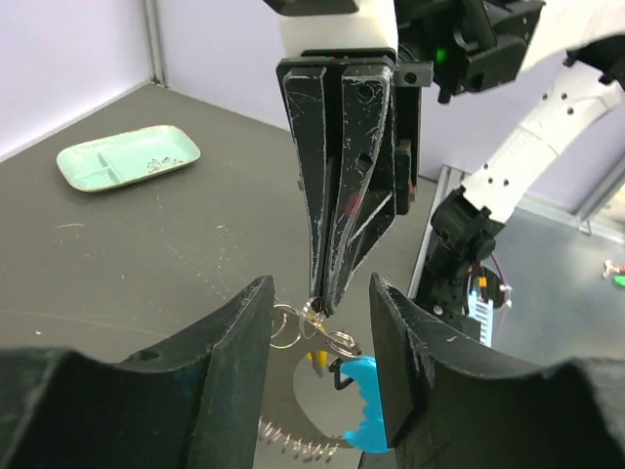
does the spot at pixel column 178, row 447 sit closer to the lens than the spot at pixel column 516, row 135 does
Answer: Yes
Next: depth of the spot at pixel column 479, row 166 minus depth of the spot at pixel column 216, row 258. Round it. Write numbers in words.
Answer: Nine inches
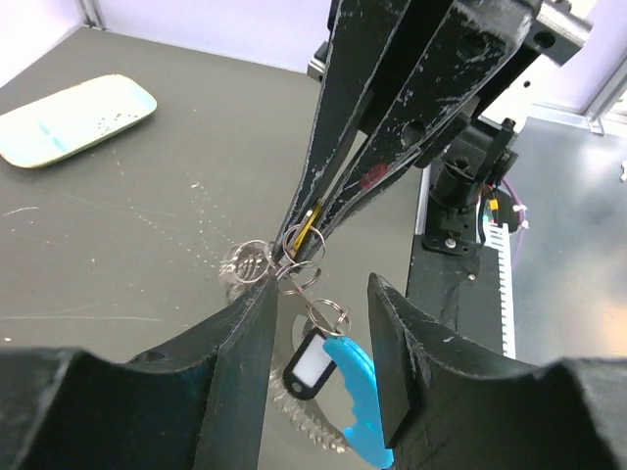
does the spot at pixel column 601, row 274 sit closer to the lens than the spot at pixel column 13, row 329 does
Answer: No
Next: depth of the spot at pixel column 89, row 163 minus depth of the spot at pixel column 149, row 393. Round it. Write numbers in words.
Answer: Twenty inches
